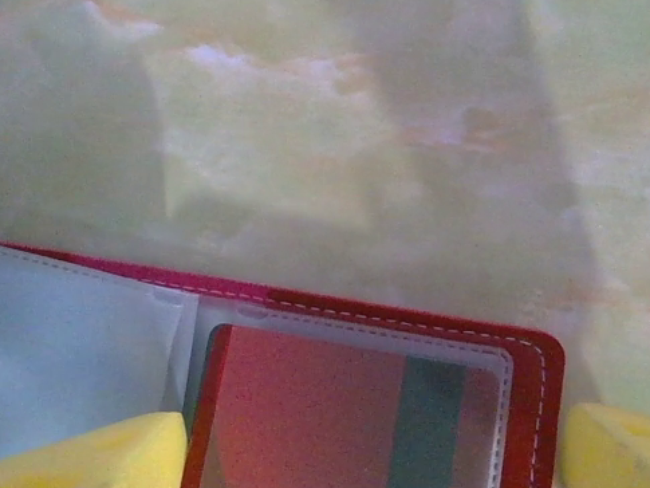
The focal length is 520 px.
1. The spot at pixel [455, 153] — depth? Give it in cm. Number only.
10.5
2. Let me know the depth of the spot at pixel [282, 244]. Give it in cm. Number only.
10.9
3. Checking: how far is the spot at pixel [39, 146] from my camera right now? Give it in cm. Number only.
12.2
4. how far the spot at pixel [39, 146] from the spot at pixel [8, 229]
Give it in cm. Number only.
2.0
